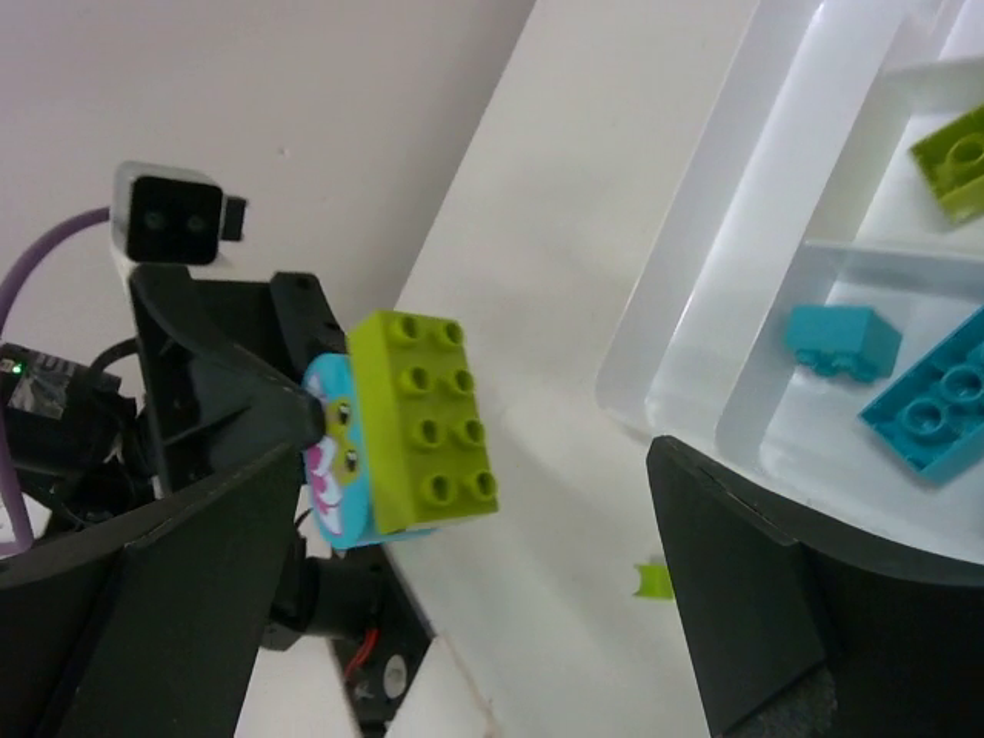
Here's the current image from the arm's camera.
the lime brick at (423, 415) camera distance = 6.8 inches.
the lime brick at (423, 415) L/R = Left.
